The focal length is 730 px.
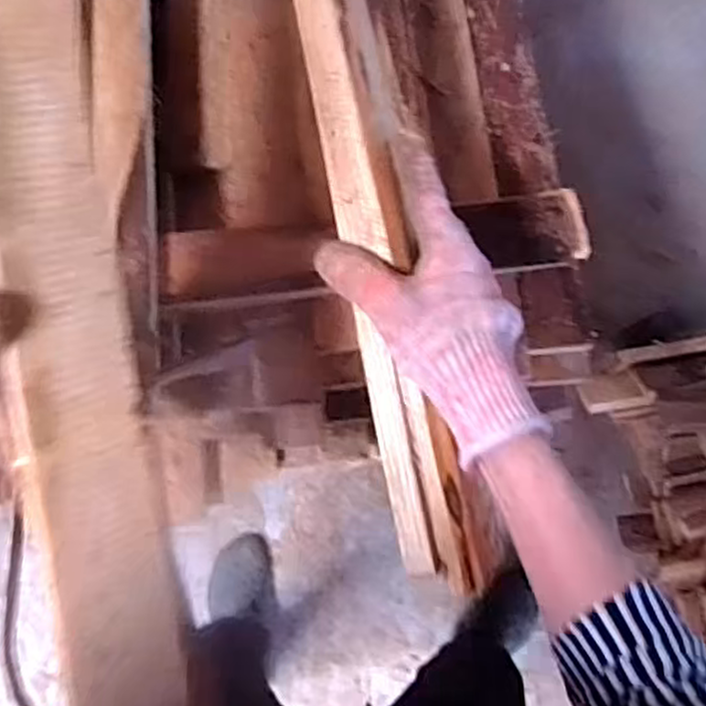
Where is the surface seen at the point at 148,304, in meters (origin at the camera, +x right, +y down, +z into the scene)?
(-0.140, -0.038, 0.511)

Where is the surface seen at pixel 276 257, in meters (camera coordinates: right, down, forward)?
(-0.056, -0.075, 0.539)

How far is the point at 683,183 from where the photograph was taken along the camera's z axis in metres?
1.410

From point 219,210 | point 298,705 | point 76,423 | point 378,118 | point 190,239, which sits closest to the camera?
point 76,423

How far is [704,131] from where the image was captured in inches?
55.49

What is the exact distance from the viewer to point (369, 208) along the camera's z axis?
426 mm

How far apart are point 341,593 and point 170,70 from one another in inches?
37.64

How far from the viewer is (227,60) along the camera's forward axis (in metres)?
0.601

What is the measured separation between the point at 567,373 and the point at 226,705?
0.550 m

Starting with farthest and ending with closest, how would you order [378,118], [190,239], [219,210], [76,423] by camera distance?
[219,210], [190,239], [378,118], [76,423]

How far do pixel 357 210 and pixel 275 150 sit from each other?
0.194m

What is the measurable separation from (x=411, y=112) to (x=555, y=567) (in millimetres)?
377

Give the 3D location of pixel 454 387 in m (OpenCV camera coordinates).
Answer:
(0.053, 0.014, 0.391)

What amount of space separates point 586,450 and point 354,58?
104.4cm

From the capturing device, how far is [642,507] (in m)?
1.103

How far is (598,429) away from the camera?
51.69 inches

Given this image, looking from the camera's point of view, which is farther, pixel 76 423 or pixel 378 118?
pixel 378 118

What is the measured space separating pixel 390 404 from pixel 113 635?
177 mm

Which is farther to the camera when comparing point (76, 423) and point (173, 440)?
point (173, 440)

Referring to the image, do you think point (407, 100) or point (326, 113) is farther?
point (407, 100)

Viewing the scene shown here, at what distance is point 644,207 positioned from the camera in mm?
1399

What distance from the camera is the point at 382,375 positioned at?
0.435 meters

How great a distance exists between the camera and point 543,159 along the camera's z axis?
594 mm
